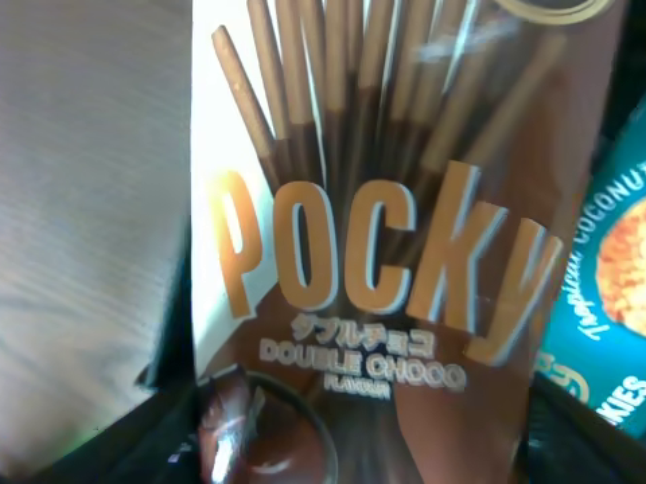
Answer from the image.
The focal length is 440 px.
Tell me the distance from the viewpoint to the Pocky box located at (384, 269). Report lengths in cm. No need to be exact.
8 cm

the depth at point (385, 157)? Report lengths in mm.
79 mm

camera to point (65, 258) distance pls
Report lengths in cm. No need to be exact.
26 cm

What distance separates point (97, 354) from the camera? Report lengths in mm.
286 mm

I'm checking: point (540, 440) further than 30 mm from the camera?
Yep

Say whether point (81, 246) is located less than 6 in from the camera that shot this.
Nope

